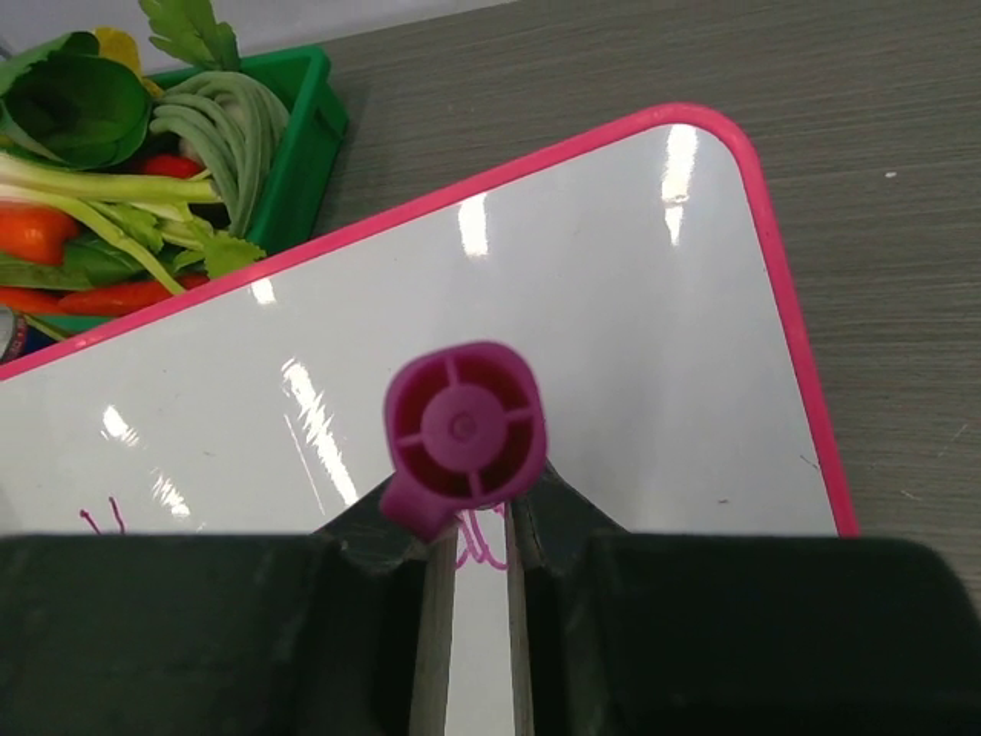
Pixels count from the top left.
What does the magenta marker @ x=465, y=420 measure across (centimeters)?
~1.9 cm
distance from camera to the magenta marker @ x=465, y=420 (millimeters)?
~70 mm
